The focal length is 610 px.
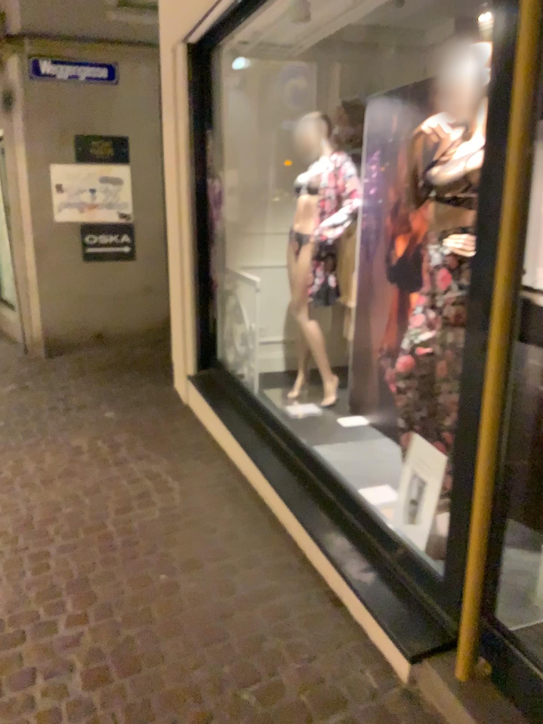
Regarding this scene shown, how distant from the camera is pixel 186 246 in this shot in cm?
443

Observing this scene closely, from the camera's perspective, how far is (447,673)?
1688 millimetres

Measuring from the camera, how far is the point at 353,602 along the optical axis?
2.09 m

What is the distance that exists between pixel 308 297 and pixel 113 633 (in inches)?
90.9

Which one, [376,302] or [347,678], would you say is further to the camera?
[376,302]

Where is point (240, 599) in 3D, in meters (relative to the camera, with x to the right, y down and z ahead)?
(-0.11, 0.89, 2.20)

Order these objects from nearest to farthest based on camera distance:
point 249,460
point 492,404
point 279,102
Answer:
1. point 492,404
2. point 249,460
3. point 279,102

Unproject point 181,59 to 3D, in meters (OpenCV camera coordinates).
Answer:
(-0.59, -1.94, 4.01)

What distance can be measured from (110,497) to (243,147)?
96.3 inches

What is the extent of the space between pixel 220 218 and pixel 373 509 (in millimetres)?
2528

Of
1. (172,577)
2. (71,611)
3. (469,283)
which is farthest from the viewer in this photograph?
(172,577)

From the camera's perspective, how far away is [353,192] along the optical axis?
11.4 feet

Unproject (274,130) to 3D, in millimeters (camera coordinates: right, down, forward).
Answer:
(27, -1525, 4145)

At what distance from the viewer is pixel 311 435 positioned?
3398 mm

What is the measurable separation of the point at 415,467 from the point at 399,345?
478mm

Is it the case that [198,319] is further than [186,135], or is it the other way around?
[198,319]

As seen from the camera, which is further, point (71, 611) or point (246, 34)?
point (246, 34)

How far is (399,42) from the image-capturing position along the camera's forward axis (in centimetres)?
414

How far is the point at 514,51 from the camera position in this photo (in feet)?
4.19

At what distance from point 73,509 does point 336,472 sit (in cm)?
130

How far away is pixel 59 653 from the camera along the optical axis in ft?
6.49

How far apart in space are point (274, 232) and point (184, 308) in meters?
0.89

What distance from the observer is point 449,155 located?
2193 mm
